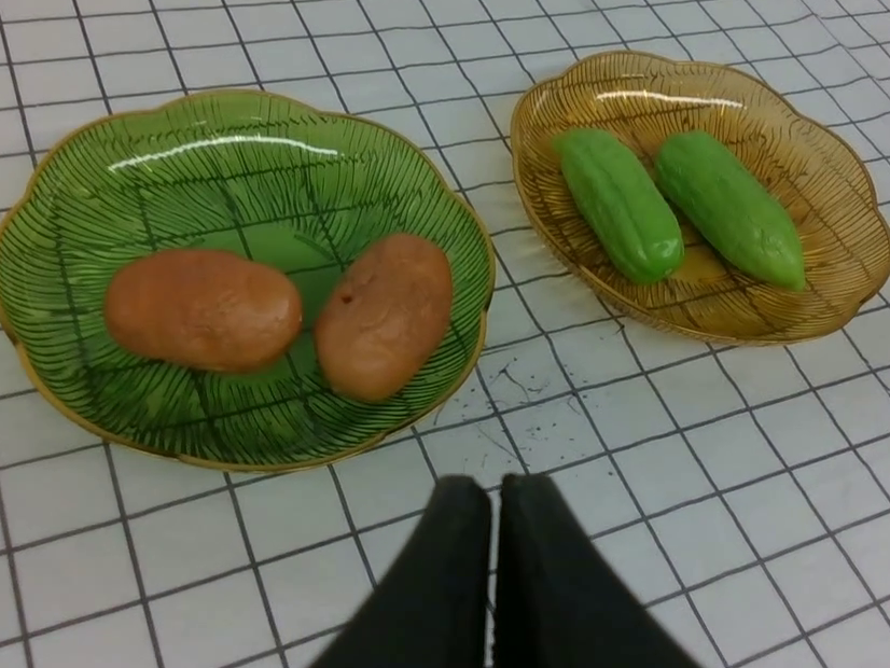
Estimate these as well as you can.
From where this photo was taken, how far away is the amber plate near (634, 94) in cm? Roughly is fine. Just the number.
67

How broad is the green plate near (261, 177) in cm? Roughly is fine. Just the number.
24

